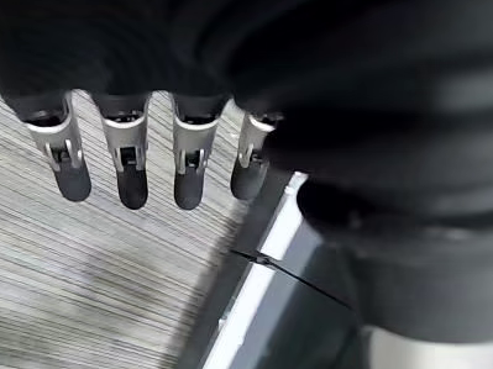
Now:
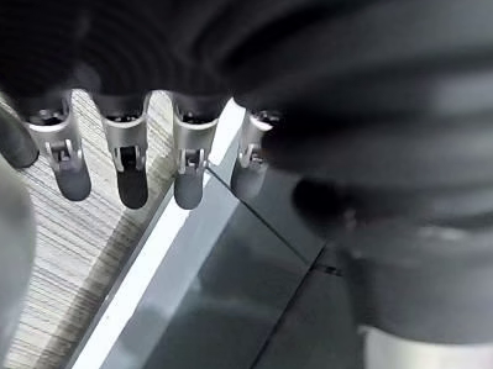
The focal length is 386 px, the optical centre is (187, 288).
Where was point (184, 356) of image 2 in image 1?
out of view
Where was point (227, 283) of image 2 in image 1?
[292, 345]
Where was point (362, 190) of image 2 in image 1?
on the gripper
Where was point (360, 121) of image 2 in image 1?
on the gripper
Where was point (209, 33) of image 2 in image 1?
on the gripper
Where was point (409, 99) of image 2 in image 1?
on the gripper
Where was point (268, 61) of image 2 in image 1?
on the gripper
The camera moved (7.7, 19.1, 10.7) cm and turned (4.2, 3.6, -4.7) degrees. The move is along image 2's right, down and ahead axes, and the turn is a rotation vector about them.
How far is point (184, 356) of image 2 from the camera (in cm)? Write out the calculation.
Match in image 1: out of view, so can't triangulate
Depth by eye ≈ 65.6 cm
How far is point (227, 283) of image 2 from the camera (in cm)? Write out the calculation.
Match in image 1: (292, 345)
Lens distortion: small
Corrected for the turn = (292, 345) rotated by (-4.2, -3.6, 4.7) degrees = (262, 381)
Parallax in y = 381 − 283 = 98 px
Pixels from centre = 381 − 288 = 93 px
Depth = (focal length × move down − pixels from centre × move ahead) / parallax = (386 × 19.1 − 93 × 10.7) / 98 = (7372.6 − 995.1) / 98 = 6377.5 / 98 = 65.1 cm
